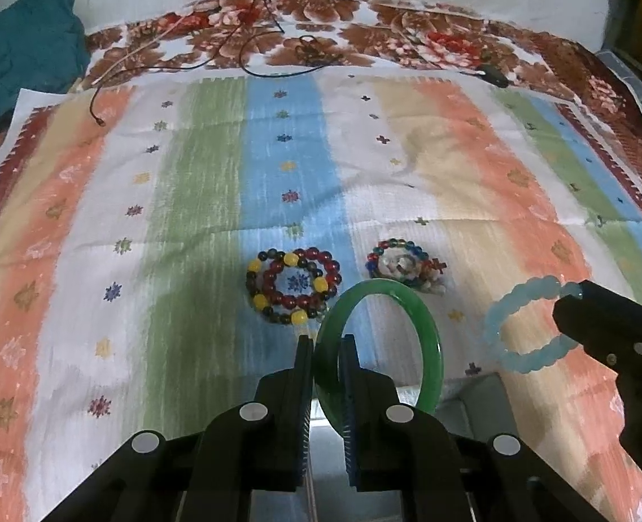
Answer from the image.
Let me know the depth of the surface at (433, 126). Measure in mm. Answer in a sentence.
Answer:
The surface at (433, 126) sits 500 mm from the camera.
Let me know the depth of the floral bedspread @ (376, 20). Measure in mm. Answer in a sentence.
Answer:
The floral bedspread @ (376, 20) sits 707 mm from the camera.
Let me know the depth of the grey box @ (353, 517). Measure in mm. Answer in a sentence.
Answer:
The grey box @ (353, 517) sits 201 mm from the camera.
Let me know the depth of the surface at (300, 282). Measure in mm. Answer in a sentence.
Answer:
The surface at (300, 282) sits 326 mm from the camera.
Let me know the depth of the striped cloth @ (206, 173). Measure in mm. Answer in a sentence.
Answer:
The striped cloth @ (206, 173) sits 408 mm from the camera.
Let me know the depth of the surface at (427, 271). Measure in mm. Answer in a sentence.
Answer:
The surface at (427, 271) sits 337 mm from the camera.
